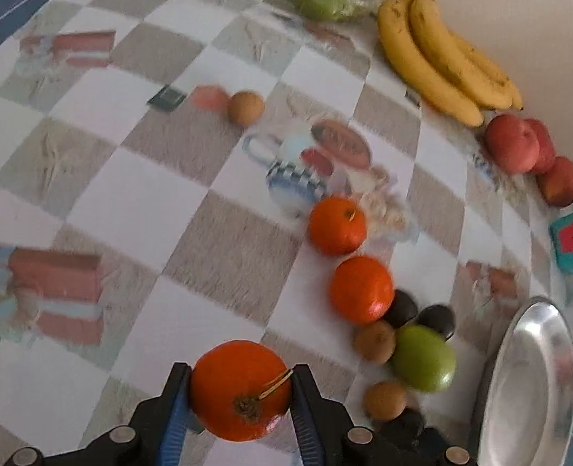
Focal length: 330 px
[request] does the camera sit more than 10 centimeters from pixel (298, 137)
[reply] Yep
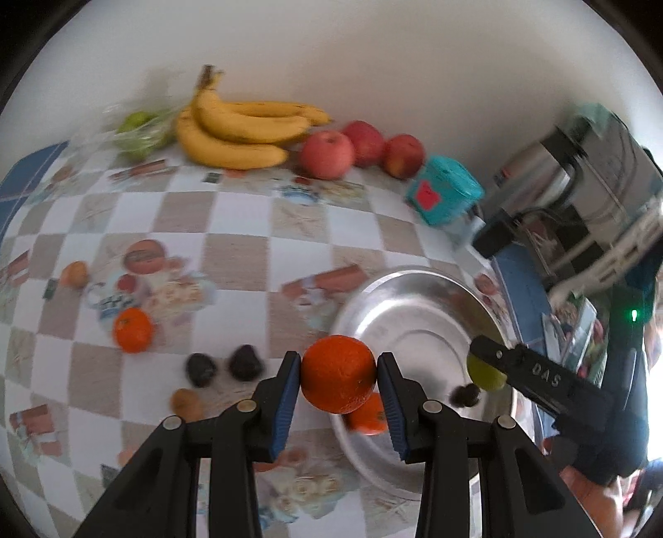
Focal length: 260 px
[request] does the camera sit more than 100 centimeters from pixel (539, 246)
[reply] Nope
